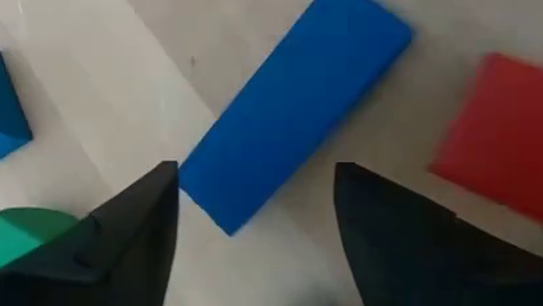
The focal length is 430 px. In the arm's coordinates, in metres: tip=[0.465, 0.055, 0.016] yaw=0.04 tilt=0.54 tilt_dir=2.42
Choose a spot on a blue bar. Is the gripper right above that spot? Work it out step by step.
Blue bar: pixel (300, 104)
Where the gripper would land: (266, 181)
Error right in the picture ≈ 0.009 m
Error up in the picture ≈ 0.020 m
Picture right, in the arm's axes = (cos(yaw), sin(yaw)) = (cos(0.04), sin(0.04)) = (0.999, 0.040)
Picture up, in the arm's axes = (-sin(yaw), cos(yaw)) = (-0.040, 0.999)
Move = error right × picture right + error up × picture up = 0.009 × (0.999, 0.040) + 0.020 × (-0.040, 0.999) = (0.008, 0.020) m
Goal = tip + move = (0.465, 0.055) + (0.008, 0.020) = (0.473, 0.075) m
Length of the move = √(0.008² + 0.020²) = 0.022 m
Lined up (within 0.02 m)? 0.022 ≥ 0.02, so no
